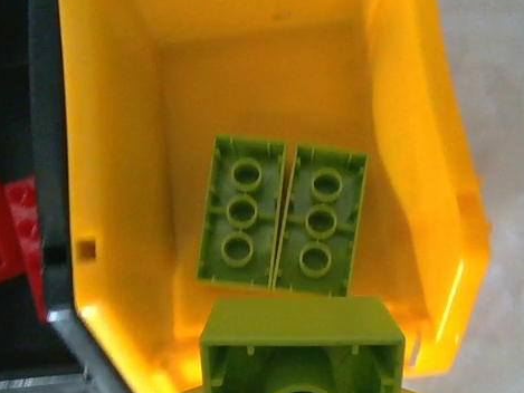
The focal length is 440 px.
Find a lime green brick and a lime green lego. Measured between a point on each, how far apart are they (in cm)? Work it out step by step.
Lime green brick: pixel (323, 207), depth ≈ 18.4 cm
Lime green lego: pixel (239, 238), depth ≈ 18.4 cm
Gap across the image ≈ 3.7 cm
Depth gap = 18.4 − 18.4 = 0.0 cm
Distance = √(gap across the image² + depth gap²) = √(3.7² + 0.0²) = 3.7 cm
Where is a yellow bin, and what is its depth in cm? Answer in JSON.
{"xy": [329, 59], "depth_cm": 21.4}
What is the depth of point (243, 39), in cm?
21.7
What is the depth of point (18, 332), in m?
0.20
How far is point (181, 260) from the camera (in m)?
0.20
